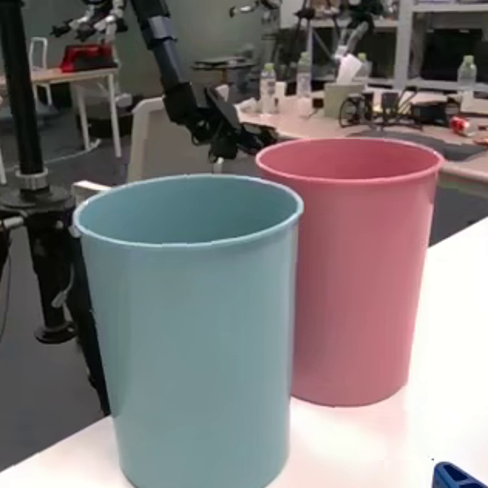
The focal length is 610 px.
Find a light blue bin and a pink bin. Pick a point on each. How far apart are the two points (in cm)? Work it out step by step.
Light blue bin: pixel (195, 306), depth ~ 38.6 cm
Pink bin: pixel (365, 230), depth ~ 49.1 cm
Gap in the image plane ~ 14.9 cm
Depth gap = 49.1 - 38.6 = 10.5 cm
Total distance = sqrt(gap in the image plane**2 + depth gap**2) = sqrt(14.9**2 + 10.5**2) = 18.2 cm
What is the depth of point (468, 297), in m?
0.772
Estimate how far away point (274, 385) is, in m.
0.450
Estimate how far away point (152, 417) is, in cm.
44.1
